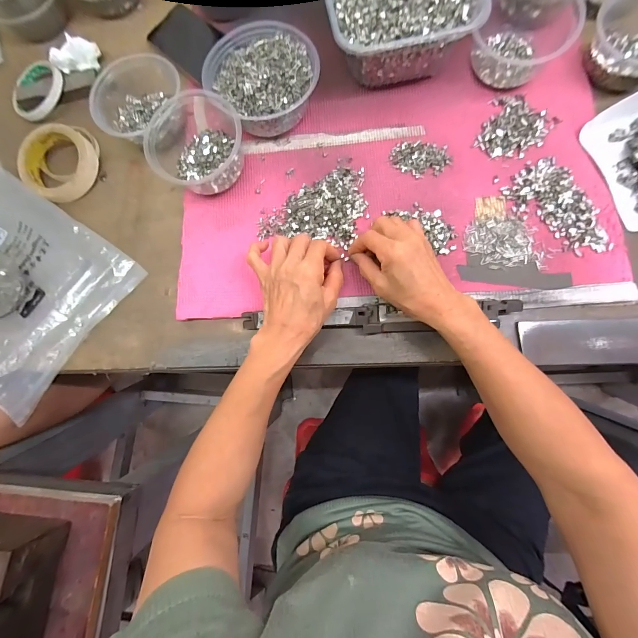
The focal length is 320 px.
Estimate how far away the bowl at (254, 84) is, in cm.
40.9
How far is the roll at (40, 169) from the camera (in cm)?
44.1
